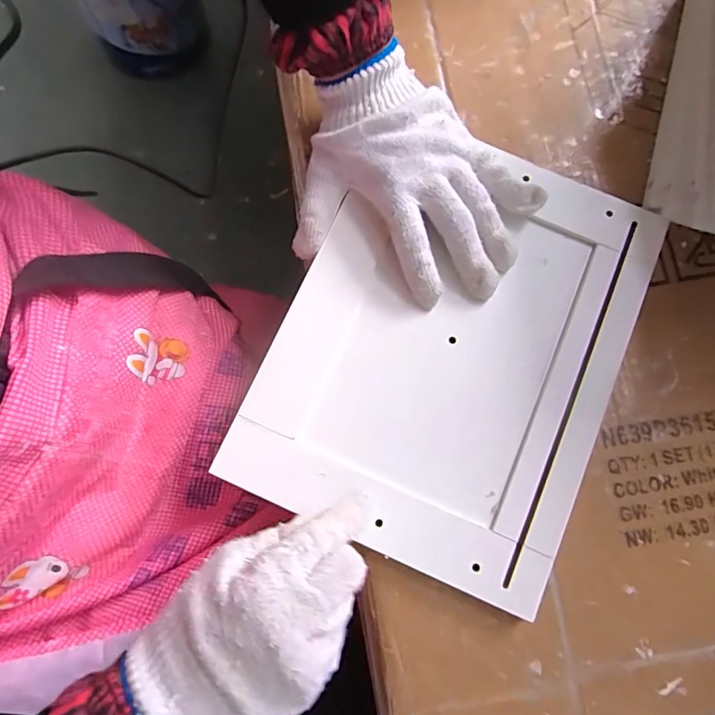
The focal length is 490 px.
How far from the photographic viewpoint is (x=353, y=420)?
0.321 m

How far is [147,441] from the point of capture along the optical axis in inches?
14.73

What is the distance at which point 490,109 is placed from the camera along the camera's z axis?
1.227ft

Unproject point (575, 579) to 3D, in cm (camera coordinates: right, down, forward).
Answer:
(13.8, 14.0, 31.0)

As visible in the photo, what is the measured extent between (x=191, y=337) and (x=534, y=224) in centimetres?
27.2

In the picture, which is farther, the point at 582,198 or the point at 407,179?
the point at 582,198

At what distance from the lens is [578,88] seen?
37.8cm

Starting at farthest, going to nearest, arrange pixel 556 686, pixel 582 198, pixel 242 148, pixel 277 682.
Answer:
1. pixel 242 148
2. pixel 582 198
3. pixel 556 686
4. pixel 277 682

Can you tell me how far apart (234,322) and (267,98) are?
0.921m

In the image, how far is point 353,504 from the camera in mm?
304

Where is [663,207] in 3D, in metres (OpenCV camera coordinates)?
(0.216, -0.106, 0.347)

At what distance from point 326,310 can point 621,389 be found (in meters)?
0.207

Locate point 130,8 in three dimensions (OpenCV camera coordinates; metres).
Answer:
(-0.467, -0.716, 1.009)

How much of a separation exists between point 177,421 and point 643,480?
33.3 cm

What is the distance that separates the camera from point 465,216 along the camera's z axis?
0.315m

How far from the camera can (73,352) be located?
30.9 cm

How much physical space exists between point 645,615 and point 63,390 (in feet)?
1.259

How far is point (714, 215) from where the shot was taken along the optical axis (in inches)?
12.93

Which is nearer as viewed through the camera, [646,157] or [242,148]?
[646,157]

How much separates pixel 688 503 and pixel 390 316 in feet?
0.754

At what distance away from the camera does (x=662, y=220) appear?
0.345m

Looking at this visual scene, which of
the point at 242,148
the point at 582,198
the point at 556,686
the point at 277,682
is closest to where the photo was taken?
the point at 277,682
